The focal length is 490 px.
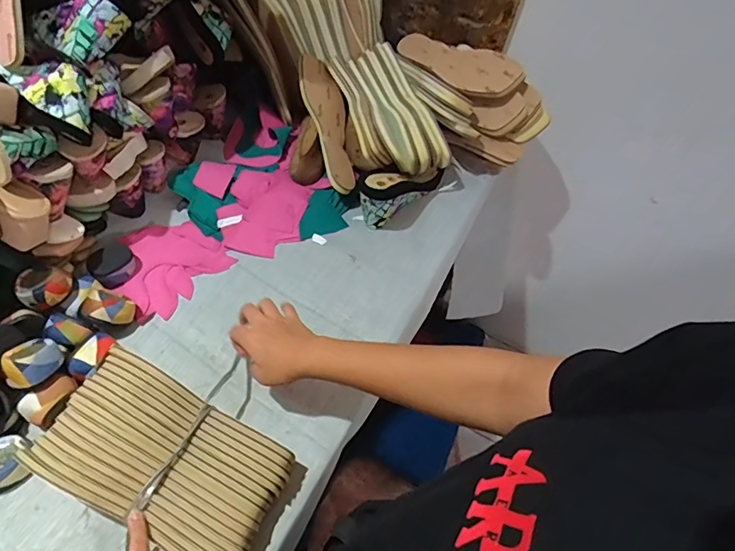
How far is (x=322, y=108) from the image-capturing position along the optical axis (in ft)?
2.606

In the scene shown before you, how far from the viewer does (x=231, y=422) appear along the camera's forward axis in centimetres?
52.4

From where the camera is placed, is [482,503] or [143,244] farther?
[143,244]

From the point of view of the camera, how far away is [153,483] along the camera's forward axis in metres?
0.479

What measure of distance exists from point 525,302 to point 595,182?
481mm

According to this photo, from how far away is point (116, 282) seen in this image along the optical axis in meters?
0.666

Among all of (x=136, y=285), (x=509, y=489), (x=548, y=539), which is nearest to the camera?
(x=548, y=539)

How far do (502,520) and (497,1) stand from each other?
0.818 meters

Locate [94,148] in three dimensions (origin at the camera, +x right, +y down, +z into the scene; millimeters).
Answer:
(-345, -160, 588)

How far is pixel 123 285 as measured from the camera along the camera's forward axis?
66.4cm

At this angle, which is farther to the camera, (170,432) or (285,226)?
(285,226)

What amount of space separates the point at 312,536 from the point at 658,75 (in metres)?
1.047

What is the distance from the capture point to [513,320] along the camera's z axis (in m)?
1.370

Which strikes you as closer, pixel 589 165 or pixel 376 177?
pixel 376 177

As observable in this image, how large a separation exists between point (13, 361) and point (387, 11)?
822 millimetres

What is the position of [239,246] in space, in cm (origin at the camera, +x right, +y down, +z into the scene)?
(-19.7, -4.4, 73.2)

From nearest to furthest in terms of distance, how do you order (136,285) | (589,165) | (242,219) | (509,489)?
(509,489) < (136,285) < (242,219) < (589,165)

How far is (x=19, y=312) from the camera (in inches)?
23.17

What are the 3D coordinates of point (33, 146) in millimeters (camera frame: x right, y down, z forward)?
(-388, -149, 535)

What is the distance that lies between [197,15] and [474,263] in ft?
2.812

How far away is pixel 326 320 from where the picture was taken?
0.679 meters

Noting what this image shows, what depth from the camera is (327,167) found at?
0.753 metres

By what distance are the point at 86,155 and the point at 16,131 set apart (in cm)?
8.0
